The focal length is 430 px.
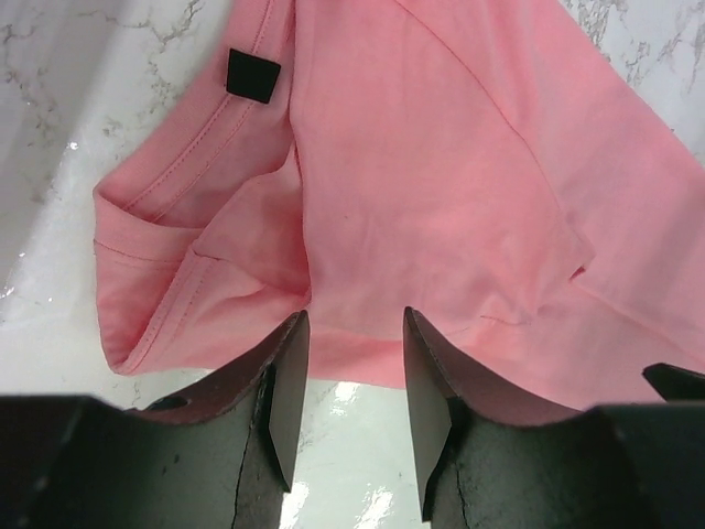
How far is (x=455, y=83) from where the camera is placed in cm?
21.3

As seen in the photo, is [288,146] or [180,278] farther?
[288,146]

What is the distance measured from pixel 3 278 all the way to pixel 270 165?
10.5 centimetres

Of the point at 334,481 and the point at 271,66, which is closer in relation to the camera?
the point at 271,66

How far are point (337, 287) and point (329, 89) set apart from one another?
86 mm

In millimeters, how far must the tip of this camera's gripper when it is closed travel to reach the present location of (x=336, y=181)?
75

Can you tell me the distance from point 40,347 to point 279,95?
136mm

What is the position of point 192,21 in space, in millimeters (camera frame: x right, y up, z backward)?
(-61, 89, -156)

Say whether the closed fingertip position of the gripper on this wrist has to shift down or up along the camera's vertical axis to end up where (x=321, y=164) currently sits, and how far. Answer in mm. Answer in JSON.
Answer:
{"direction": "up", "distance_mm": 64}

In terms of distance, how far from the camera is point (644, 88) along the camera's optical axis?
0.913 feet

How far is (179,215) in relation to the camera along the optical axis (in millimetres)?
171

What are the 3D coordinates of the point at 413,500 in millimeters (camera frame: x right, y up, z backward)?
(37, -158, -288)

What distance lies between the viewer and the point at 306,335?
0.451 feet

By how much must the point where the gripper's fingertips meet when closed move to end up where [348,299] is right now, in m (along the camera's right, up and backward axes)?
(-0.003, 0.004, -0.046)

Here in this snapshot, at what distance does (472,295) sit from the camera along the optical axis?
0.245 m

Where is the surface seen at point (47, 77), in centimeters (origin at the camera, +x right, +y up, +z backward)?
(-10.4, 6.3, -14.2)

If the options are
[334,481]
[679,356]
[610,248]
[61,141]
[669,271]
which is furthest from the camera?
[679,356]

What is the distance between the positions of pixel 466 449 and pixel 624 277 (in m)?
0.323

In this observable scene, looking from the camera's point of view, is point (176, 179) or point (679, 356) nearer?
point (176, 179)

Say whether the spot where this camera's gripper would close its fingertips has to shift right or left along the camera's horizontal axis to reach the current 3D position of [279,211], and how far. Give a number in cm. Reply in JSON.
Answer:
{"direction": "left", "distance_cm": 3.2}

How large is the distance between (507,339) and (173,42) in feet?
0.797

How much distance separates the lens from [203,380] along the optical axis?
87mm

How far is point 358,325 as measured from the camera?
20.2 centimetres

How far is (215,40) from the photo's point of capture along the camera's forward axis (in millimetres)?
161

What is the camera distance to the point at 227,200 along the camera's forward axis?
179mm

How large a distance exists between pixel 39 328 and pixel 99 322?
0.022 meters

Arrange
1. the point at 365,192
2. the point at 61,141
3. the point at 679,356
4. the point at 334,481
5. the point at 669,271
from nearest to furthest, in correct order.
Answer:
the point at 61,141
the point at 365,192
the point at 334,481
the point at 669,271
the point at 679,356
